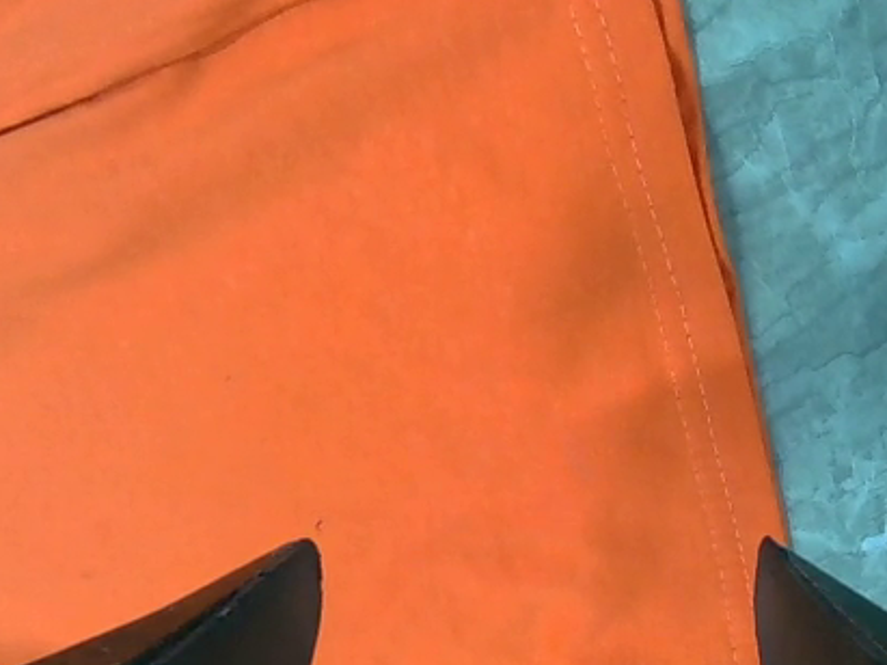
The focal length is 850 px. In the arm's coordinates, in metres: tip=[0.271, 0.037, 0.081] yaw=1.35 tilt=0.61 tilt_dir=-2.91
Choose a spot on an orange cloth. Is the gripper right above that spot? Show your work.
Orange cloth: pixel (255, 249)
Spot straight below the gripper: (628, 445)
Error right in the picture ≈ -0.102 m
Error up in the picture ≈ 0.046 m
Picture right, in the arm's axes = (cos(yaw), sin(yaw)) = (cos(1.35), sin(1.35)) = (0.219, 0.976)
Picture up, in the arm's axes = (-sin(yaw), cos(yaw)) = (-0.976, 0.219)
Move = error right · picture right + error up · picture up = -0.102 · (0.219, 0.976) + 0.046 · (-0.976, 0.219) = (-0.067, -0.089) m
Goal = tip + move = (0.271, 0.037) + (-0.067, -0.089) = (0.204, -0.052) m
Length of the move = √((-0.067)² + (-0.089)²) = 0.111 m
Lined up (within 0.02 m)? 0.111 ≥ 0.02, so no
